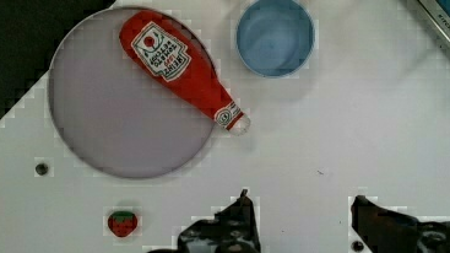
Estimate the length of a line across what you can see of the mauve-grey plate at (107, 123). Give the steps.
Actual size ≈ 22.9 cm
Edges: (72, 31), (166, 174)
Size in the image = √((166 − 72)² + (174 − 31)²) = 171 px
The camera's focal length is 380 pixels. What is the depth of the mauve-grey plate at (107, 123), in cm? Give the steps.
Distance = focal length × actual size / size in the image = 380 × 22.9 / 171 = 50.9 cm
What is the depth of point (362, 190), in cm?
54.5
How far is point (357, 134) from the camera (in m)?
0.550
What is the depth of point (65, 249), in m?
0.539
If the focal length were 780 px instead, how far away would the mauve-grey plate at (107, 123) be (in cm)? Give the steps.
Distance = focal length × actual size / size in the image = 780 × 22.9 / 171 = 104.5 cm
